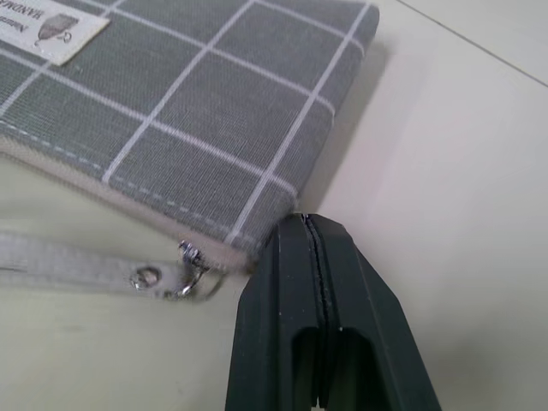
What's the camera's distance to point (64, 330)?
A: 16.7 centimeters B: 31.9 centimeters C: 8.8 centimeters
C: 8.8 centimeters
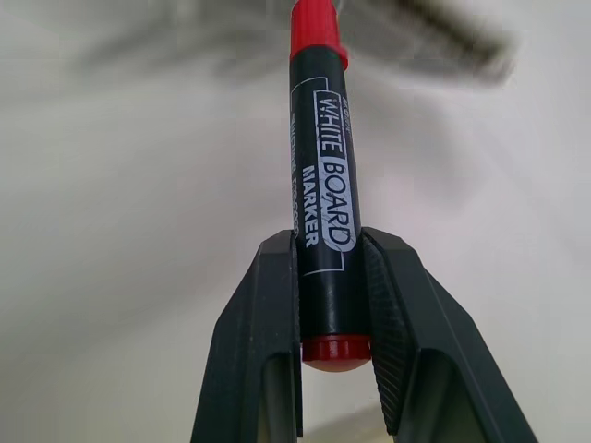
What's the camera's distance to point (426, 301)?
A: 6.4 centimeters B: 9.3 centimeters
A: 6.4 centimeters
